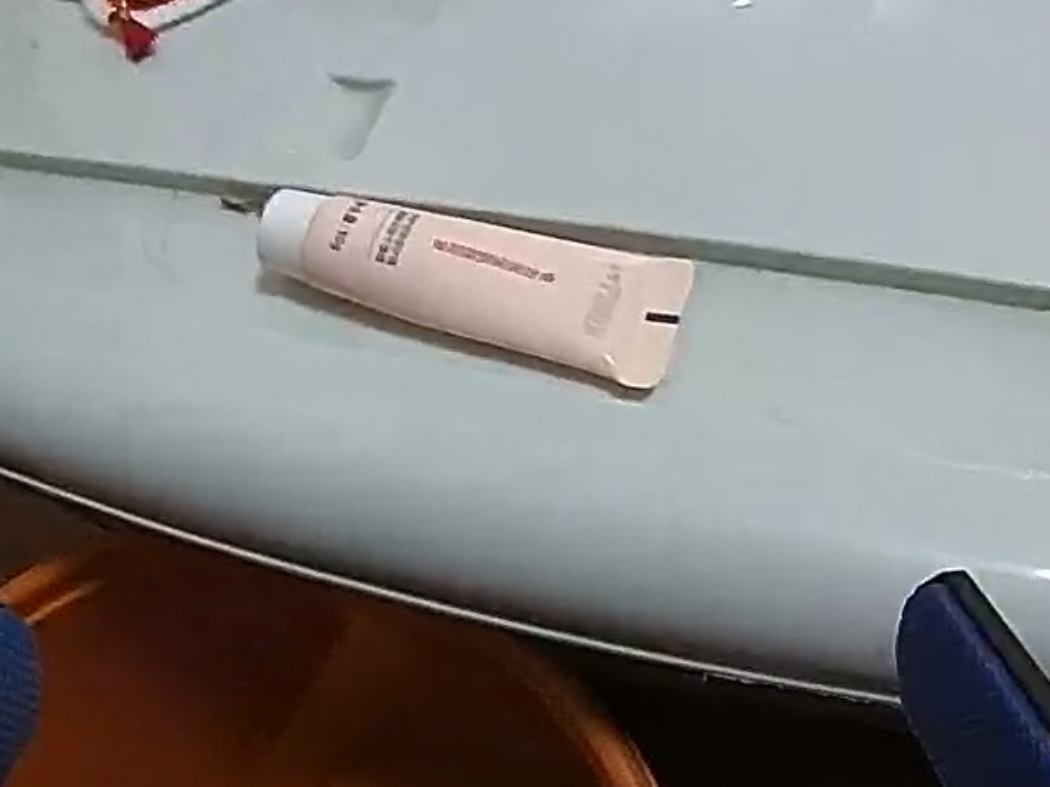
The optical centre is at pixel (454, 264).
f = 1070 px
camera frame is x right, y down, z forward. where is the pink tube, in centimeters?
(0.1, -0.4, 18.9)
